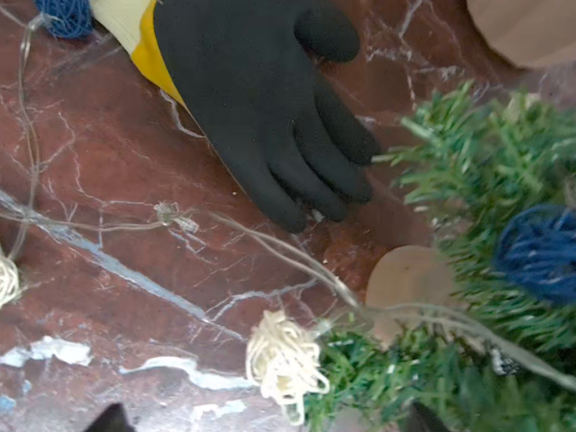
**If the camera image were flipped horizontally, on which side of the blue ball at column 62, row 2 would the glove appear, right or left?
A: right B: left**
B

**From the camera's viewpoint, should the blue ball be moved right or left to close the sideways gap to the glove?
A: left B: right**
B

